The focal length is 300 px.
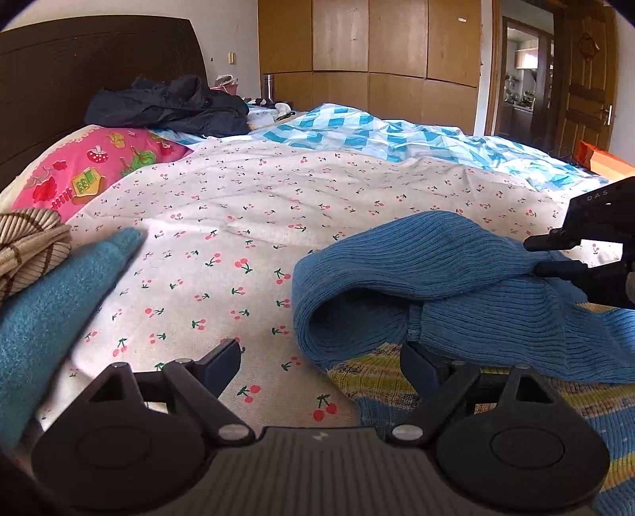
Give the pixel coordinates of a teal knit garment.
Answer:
(51, 318)

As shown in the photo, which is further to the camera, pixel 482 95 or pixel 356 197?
pixel 482 95

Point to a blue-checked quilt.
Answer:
[397, 135]

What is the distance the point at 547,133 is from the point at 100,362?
3.66 meters

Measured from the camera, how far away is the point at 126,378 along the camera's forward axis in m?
0.08

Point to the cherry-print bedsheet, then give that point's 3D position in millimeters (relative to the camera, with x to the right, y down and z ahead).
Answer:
[246,222], at (-78, -57, 309)

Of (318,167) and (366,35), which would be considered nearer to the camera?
(318,167)

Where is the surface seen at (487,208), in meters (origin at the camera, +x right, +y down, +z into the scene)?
(0.244, -0.098, 0.372)

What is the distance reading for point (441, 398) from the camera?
0.236ft

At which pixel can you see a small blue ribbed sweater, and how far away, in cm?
(456, 286), 18.3 cm

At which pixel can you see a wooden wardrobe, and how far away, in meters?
(369, 47), 1.614 meters

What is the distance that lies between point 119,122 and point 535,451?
78.2 centimetres

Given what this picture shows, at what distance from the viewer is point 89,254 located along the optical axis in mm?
218

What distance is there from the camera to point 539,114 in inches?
103.58

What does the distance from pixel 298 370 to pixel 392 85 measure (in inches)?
86.70

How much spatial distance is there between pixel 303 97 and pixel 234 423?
235.6 cm

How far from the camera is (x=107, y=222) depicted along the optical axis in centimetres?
32.6

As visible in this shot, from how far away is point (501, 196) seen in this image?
38.0 centimetres

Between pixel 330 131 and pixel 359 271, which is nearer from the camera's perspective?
pixel 359 271

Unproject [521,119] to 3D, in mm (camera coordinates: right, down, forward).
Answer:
(3353, -2602, 3540)

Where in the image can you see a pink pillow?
(91, 167)

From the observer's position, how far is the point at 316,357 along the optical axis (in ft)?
0.55

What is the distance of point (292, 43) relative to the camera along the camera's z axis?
1.69 m
